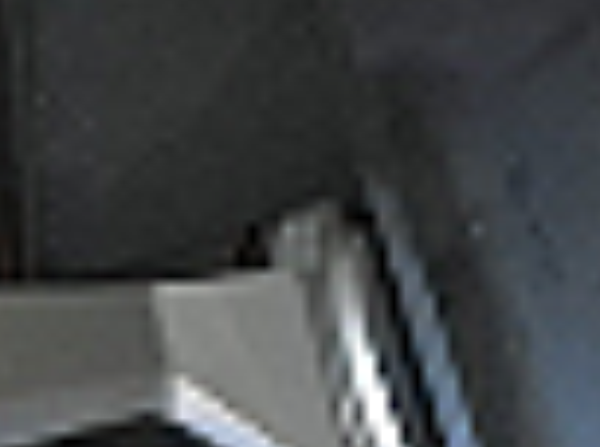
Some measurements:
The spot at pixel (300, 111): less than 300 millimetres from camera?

Nope

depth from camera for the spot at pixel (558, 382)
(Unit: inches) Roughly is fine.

About 16 inches.

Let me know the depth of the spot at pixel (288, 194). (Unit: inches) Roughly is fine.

The camera is 19 inches from the spot at pixel (288, 194).

